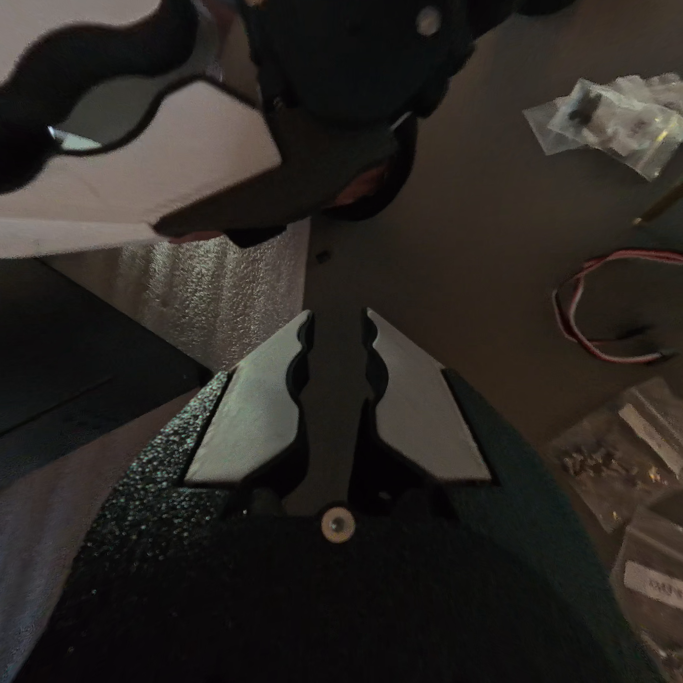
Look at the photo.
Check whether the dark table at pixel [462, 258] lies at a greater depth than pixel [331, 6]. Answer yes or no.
Yes.

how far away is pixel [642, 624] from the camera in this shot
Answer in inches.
4.5 inches.

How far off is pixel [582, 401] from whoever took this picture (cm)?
13.8 centimetres.

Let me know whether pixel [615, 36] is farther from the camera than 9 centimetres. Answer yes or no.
Yes.

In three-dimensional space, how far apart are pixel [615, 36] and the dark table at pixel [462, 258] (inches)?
7.1 inches.

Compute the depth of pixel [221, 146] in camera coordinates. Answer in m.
0.076 metres.

